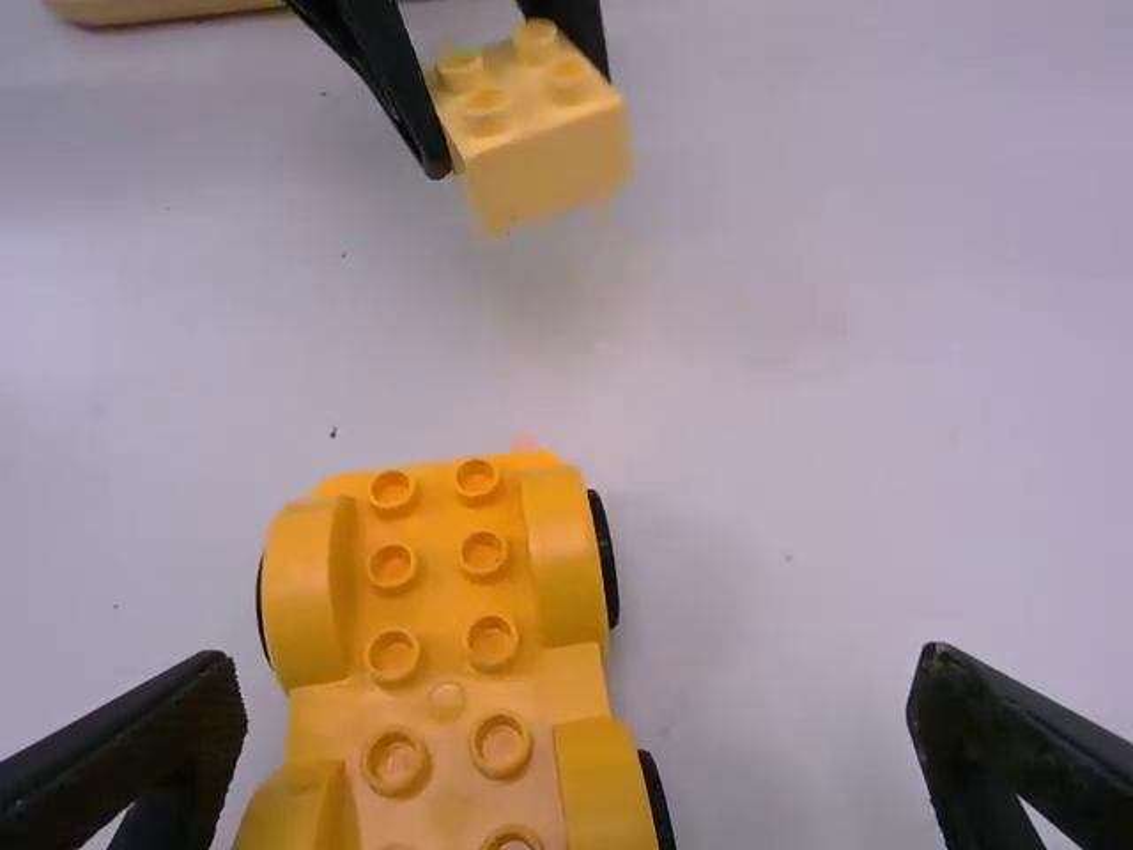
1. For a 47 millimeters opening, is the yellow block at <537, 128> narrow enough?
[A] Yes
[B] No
[A] Yes
